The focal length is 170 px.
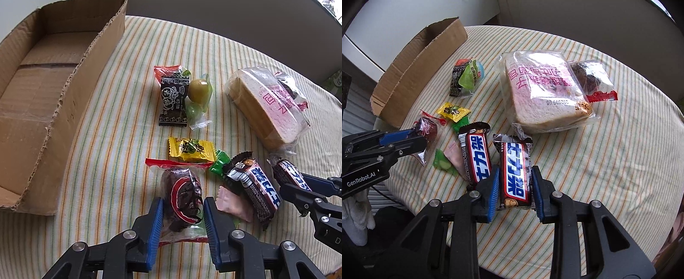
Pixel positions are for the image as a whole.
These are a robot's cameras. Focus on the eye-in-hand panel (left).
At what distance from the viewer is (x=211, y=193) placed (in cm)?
15.3

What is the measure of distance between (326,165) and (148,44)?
35.4 centimetres

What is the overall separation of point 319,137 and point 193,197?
0.951 feet

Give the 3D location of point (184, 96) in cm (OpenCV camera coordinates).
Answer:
(1.3, -4.4, 16.7)

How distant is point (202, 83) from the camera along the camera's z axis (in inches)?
6.45

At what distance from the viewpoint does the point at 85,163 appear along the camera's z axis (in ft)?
0.463

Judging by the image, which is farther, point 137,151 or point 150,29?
point 150,29

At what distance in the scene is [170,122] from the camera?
170 millimetres

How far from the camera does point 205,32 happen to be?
254mm

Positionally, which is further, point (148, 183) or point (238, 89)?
point (238, 89)

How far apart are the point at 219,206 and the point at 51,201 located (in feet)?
0.493

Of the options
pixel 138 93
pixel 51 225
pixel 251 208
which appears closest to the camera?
pixel 51 225

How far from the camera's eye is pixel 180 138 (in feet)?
0.540

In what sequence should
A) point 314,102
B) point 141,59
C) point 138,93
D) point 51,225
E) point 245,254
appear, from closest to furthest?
point 245,254 → point 51,225 → point 138,93 → point 141,59 → point 314,102

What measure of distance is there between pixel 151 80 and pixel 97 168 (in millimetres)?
113

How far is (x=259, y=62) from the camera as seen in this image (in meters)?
0.256

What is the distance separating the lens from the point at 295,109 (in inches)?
7.14

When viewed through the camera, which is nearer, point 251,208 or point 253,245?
point 253,245

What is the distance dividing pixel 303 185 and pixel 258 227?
67 millimetres

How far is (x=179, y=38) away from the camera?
0.232m

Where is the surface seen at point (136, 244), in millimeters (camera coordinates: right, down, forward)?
(-18, 50, 70)

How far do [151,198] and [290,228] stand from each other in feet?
0.582

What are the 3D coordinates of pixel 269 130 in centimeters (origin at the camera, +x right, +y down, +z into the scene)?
(10.7, -1.3, 16.5)
